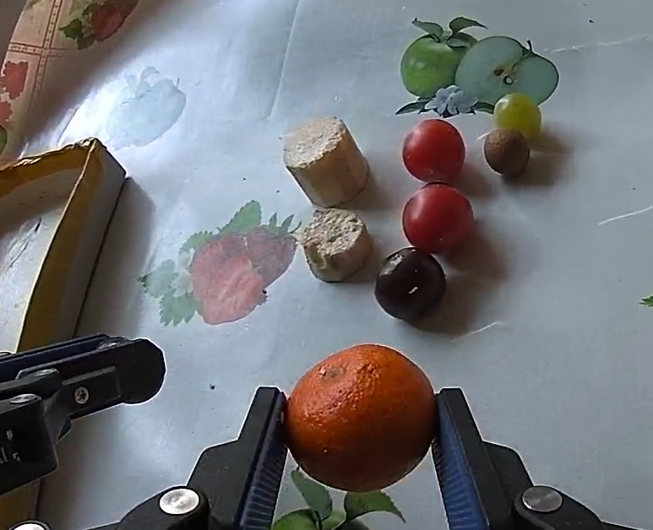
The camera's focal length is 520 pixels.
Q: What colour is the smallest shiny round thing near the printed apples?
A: It is a yellowish green.
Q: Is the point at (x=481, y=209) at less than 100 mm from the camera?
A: No.
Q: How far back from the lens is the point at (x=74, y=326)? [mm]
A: Around 278 mm.
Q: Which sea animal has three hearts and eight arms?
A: An octopus has three hearts and eight arms.
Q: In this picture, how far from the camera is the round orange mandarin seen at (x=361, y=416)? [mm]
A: Roughly 102 mm.
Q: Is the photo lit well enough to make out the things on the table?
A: Yes, the scene is bright enough to see the objects clearly, with soft shadows beside them.
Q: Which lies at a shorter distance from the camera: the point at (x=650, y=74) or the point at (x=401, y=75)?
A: That would be the point at (x=650, y=74).
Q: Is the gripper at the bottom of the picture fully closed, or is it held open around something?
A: Partly open, around a fruit
